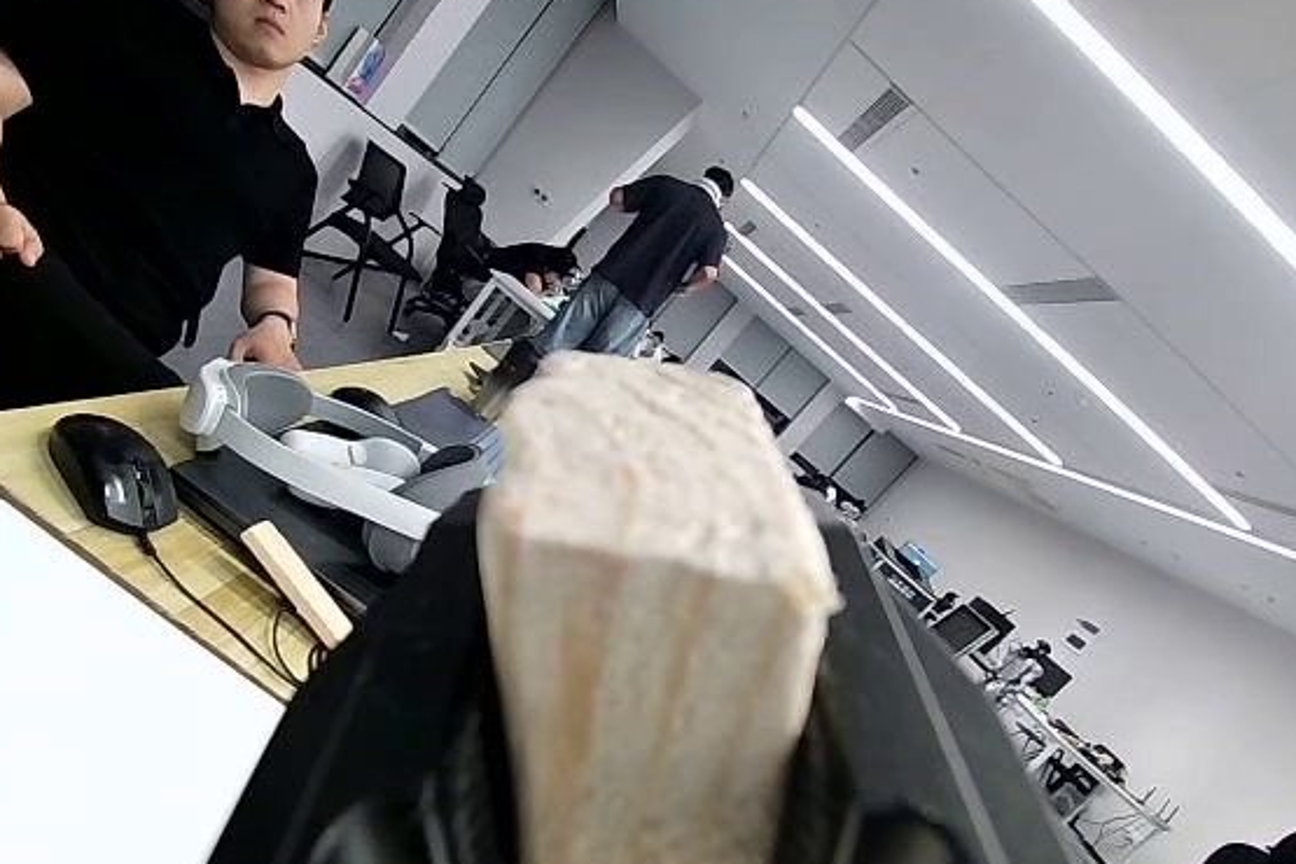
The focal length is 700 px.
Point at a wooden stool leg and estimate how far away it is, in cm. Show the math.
Pixel: (659, 802)
Edges: (498, 681), (813, 681)
Apparent size = 813 - 498 = 315 px
Physical size ≈ 2.6 cm
Distance from the camera = focal length × physical size / apparent size = 700 × 2.6 / 315 = 5.8 cm
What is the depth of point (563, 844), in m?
0.07
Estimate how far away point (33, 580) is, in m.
0.40
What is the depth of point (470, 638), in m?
0.06
